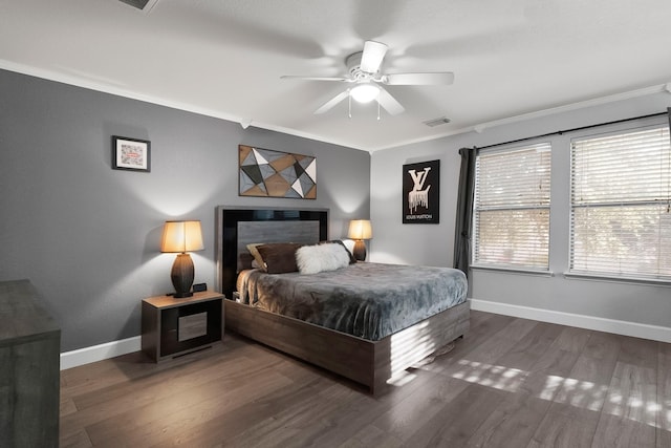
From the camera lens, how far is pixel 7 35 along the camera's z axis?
2.25 m

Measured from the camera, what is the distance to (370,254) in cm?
580

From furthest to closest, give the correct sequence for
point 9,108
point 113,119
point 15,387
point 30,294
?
point 113,119, point 9,108, point 30,294, point 15,387

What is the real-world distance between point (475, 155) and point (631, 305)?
234 cm

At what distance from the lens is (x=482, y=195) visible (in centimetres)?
455

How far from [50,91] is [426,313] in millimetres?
3707

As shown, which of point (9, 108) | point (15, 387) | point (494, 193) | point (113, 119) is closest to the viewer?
point (15, 387)

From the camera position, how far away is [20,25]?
84.6 inches

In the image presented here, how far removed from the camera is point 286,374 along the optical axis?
106 inches

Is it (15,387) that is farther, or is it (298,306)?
(298,306)

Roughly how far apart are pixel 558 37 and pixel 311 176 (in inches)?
126

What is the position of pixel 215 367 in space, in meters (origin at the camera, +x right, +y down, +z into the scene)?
(-1.02, 1.22, 2.81)

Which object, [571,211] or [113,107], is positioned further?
[571,211]

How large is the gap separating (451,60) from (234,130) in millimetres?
2530

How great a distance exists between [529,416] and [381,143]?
417 centimetres

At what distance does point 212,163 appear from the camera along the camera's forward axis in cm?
378

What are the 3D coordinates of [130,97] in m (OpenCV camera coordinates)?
(-1.97, -1.22, 3.19)

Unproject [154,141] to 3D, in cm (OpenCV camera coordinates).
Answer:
(-183, -84, 335)

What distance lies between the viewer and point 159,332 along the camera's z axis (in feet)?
9.53

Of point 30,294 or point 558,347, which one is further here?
point 558,347

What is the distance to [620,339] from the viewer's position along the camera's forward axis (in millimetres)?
3344

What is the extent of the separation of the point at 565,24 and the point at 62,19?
321 centimetres

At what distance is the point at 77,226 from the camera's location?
290 centimetres
